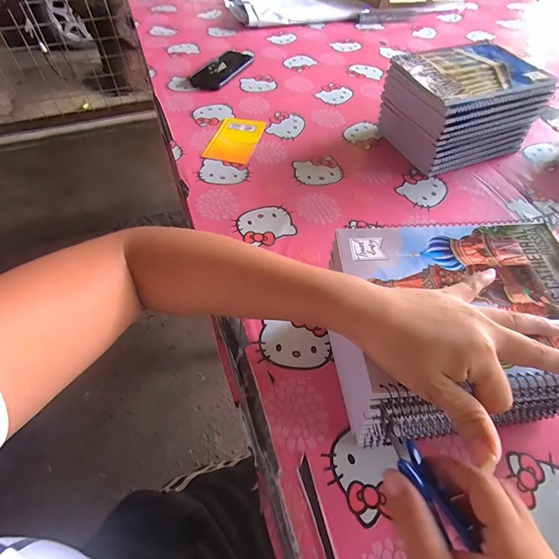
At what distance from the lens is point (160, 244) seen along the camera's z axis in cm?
26.2

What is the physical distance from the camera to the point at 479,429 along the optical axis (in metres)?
0.195

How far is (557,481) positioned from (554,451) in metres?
0.025

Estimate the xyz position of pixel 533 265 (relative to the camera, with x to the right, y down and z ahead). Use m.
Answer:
(0.218, -0.012, 0.291)

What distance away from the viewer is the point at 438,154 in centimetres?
52.0

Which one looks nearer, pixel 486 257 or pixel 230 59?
pixel 486 257

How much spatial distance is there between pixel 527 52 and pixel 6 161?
176.0 centimetres

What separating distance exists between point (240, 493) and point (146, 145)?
1417mm

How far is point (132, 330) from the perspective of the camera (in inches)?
49.88

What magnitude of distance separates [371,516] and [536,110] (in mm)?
609

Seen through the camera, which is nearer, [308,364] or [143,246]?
[143,246]

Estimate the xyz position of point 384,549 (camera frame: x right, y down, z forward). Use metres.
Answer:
(0.083, 0.214, 0.269)

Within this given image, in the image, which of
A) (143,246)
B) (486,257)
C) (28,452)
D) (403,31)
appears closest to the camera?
(143,246)

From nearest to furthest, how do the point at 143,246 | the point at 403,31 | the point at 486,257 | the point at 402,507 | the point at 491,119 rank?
the point at 402,507 < the point at 143,246 < the point at 486,257 < the point at 491,119 < the point at 403,31

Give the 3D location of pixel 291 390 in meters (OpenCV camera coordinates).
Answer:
(0.013, 0.112, 0.342)

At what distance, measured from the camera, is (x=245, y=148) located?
0.588m

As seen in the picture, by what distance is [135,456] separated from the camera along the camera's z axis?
1111 millimetres

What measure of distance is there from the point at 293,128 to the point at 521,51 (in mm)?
754

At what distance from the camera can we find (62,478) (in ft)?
3.427

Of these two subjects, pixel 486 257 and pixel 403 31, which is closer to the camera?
pixel 486 257

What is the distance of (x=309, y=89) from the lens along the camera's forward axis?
72.6 centimetres

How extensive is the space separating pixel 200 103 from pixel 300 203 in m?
0.355

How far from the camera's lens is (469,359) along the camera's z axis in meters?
0.198
